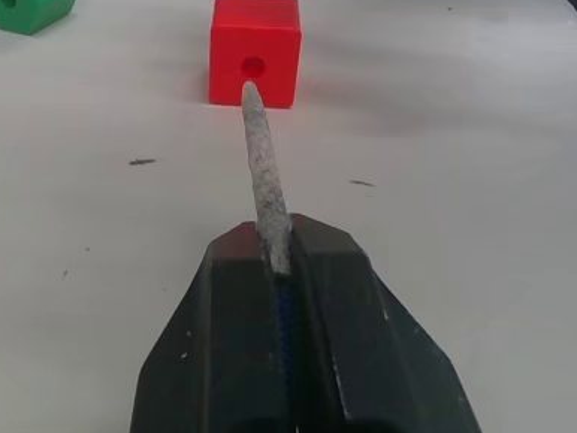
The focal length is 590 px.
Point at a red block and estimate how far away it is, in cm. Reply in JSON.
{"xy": [254, 50], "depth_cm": 19.0}
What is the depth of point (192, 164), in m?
0.172
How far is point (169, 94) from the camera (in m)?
0.205
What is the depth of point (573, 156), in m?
0.181
